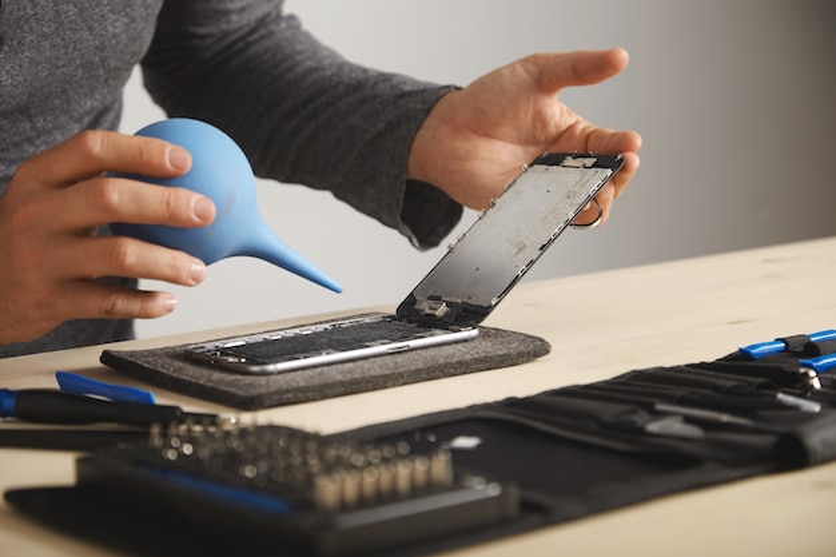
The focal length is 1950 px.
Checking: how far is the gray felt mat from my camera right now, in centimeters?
99.5 cm
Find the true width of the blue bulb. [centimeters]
6.0 cm
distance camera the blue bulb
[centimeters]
105.1 cm
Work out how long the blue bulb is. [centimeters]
13.5 cm
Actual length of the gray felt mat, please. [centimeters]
23.3 cm
